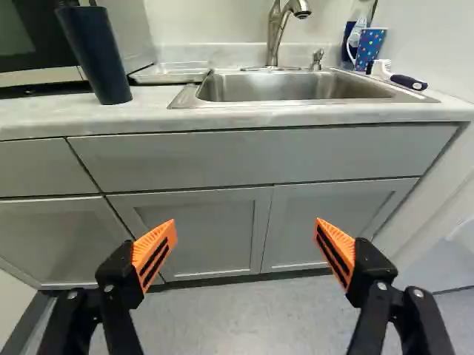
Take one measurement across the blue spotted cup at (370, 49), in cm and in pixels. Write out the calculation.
True size ~ 8.3 cm
Opposite edges: (358, 45), (378, 52)
Size in the image = sqrt((378 - 358)**2 + (52 - 45)**2) = 21 px
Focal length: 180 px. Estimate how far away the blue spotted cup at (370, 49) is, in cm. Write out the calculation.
Distance = focal length * true size / size in the image = 180 * 8.3 / 21 = 71.1 cm
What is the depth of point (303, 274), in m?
0.947
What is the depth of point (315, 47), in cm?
78.6
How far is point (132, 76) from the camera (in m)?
0.523
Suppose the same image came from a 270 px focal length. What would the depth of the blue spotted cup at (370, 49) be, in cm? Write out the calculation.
Distance = focal length * true size / size in the image = 270 * 8.3 / 21 = 106.7 cm
